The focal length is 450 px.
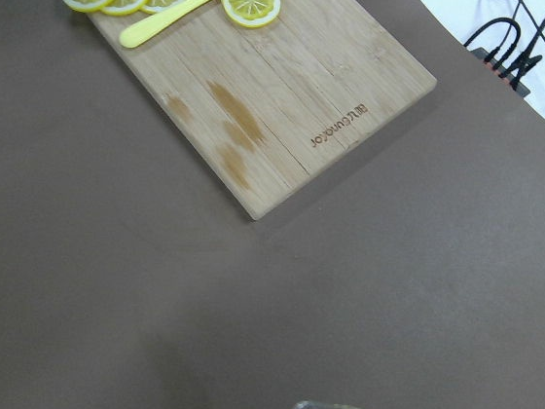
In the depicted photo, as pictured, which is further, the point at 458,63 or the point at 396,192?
the point at 458,63

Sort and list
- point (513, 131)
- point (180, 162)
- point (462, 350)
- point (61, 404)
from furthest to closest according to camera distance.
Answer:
1. point (513, 131)
2. point (180, 162)
3. point (462, 350)
4. point (61, 404)

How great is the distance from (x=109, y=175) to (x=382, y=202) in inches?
10.09

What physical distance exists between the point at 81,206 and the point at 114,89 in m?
0.124

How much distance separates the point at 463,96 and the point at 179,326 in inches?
14.40

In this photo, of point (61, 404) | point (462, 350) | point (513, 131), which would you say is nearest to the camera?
point (61, 404)

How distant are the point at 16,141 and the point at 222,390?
293 millimetres

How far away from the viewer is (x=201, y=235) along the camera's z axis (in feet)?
1.330

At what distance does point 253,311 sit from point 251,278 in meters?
0.028

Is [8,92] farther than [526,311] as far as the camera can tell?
Yes

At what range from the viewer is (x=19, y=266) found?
387 mm

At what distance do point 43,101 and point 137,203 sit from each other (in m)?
0.142

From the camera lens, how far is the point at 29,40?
46.1 cm

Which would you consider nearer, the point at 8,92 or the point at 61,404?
the point at 61,404

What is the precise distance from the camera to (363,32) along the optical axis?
469 mm

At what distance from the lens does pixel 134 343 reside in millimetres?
373

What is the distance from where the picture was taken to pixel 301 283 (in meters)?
0.397

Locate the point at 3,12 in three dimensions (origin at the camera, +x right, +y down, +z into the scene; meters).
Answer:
(-0.278, -0.199, 0.470)

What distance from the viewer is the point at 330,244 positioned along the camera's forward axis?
1.343 ft

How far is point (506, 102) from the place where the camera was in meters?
0.472

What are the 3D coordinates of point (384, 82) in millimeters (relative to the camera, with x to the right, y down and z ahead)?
(114, -124, 450)

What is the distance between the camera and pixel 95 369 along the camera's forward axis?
364 millimetres

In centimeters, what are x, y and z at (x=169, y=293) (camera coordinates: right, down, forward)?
(-8.7, 7.6, 38.7)
